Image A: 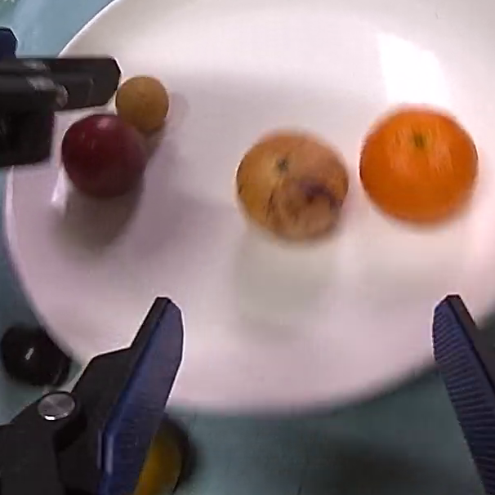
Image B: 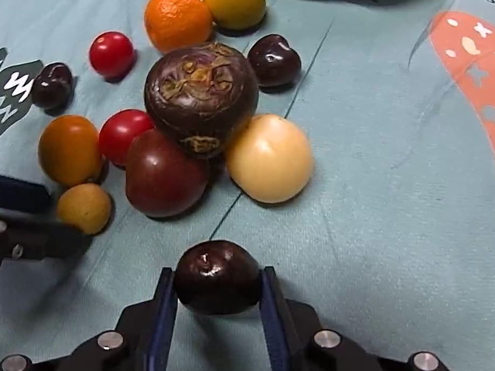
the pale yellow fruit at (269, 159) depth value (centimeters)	13.1
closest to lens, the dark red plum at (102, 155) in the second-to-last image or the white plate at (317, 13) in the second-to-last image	dark red plum
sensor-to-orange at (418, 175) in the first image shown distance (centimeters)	17.3
